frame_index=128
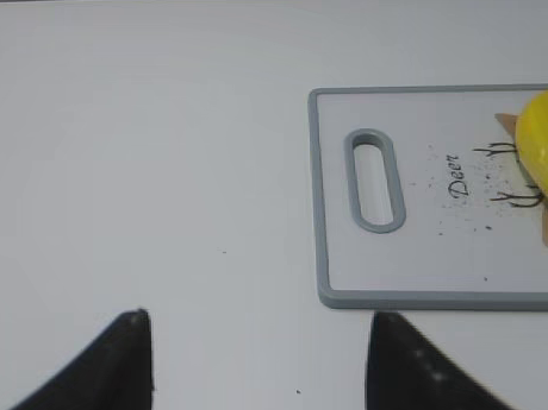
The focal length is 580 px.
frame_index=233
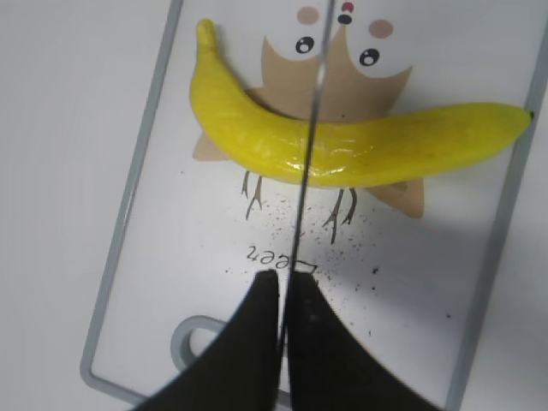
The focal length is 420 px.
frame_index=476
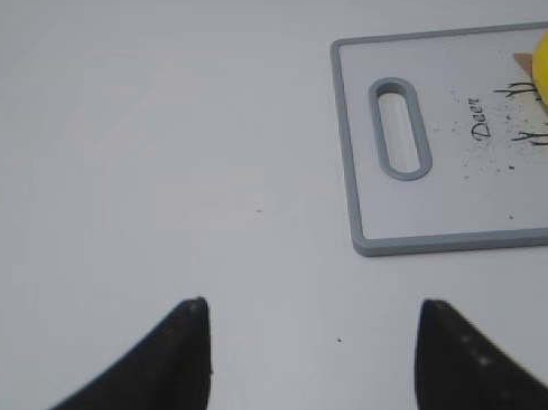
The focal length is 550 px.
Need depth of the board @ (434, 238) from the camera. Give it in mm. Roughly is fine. Depth: 380 mm.
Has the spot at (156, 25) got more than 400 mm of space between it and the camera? yes
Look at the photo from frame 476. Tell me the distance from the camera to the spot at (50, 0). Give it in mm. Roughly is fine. About 598 mm.
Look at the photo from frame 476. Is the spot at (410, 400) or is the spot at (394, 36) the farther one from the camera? The spot at (394, 36) is further.
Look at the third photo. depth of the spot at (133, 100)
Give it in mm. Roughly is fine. 499 mm.
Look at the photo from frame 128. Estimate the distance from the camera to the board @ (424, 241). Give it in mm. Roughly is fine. Looks like 433 mm.
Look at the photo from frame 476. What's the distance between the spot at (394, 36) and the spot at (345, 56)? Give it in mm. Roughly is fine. That's roughly 50 mm.
